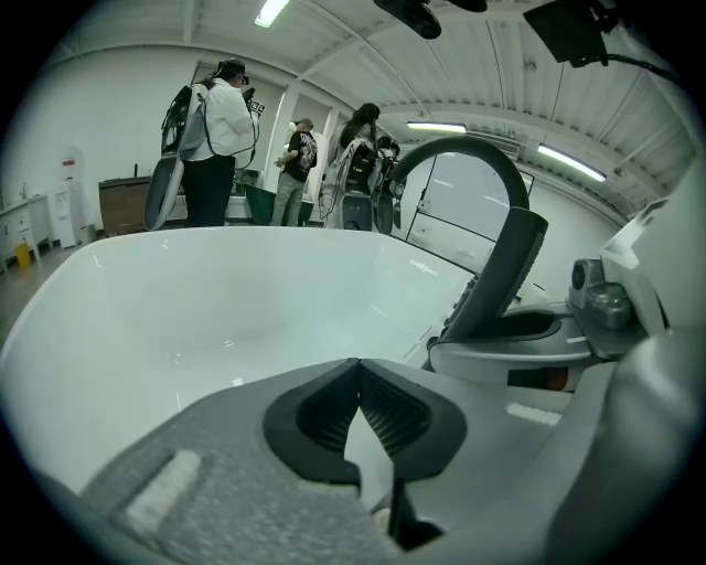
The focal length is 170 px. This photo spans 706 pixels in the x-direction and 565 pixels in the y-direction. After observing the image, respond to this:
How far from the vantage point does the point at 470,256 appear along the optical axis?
105.74 inches

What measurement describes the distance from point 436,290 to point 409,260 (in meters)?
0.23

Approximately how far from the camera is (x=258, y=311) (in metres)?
0.62

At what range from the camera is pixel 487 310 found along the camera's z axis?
0.09m

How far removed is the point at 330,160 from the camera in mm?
1171

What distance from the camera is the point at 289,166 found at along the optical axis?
5.651 ft

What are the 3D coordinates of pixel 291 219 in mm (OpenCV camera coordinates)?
(-884, -834, 2164)

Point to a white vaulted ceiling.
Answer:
(363,55)

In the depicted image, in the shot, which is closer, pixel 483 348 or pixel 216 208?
pixel 483 348

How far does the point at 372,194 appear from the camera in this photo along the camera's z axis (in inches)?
49.61

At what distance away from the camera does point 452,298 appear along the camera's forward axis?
80.6 centimetres

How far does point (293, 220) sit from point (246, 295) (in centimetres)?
189.7

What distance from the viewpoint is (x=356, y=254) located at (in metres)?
0.95

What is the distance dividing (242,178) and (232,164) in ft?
7.80

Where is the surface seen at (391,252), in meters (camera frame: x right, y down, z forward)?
(0.221, -0.167, 1.014)

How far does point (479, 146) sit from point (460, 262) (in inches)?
127.88

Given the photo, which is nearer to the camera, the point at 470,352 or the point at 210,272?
the point at 470,352

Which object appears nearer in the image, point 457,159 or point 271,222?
point 457,159
